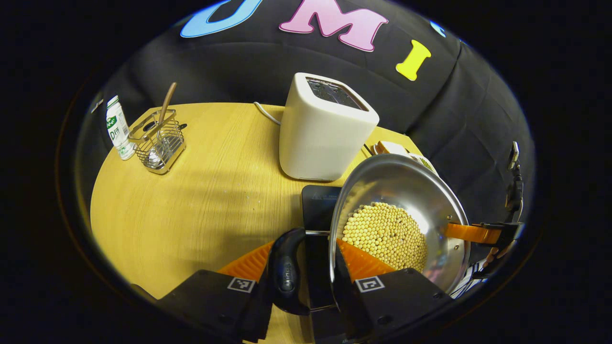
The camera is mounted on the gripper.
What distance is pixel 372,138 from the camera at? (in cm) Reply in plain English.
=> Looking through the camera, pixel 372,138 is about 46.5 centimeters away.
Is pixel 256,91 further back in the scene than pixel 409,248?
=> Yes.
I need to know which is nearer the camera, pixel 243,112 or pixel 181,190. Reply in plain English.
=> Between pixel 243,112 and pixel 181,190, the lens is nearest to pixel 181,190.
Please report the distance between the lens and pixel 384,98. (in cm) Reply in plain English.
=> Pixel 384,98 is at a depth of 54.9 centimeters.
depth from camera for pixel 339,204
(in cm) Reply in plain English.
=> Pixel 339,204 lies at roughly 12.6 centimeters from the camera.
